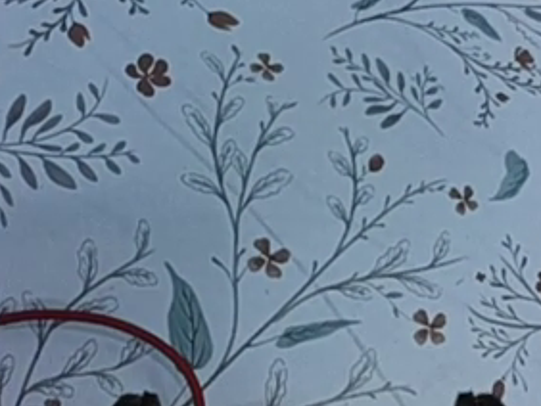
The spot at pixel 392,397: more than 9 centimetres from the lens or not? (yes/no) Yes
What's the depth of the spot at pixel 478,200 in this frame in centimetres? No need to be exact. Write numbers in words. Twenty-five centimetres
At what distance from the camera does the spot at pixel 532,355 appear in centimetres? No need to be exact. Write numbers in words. Twenty-three centimetres
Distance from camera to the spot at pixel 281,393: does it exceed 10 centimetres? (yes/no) Yes
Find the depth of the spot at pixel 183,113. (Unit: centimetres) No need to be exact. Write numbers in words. Twenty-three centimetres
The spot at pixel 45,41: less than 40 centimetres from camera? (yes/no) Yes
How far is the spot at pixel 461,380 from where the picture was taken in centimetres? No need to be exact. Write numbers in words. Twenty-two centimetres
